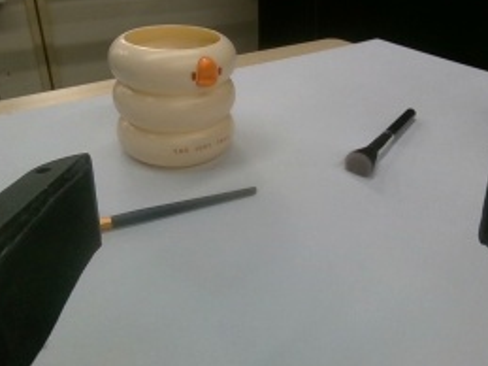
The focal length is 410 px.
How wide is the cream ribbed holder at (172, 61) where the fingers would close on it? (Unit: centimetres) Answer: My estimate is 9.6 centimetres.
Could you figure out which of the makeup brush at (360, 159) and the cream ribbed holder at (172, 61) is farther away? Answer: That's the makeup brush.
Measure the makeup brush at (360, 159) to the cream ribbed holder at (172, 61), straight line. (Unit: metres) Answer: Around 0.172 metres.
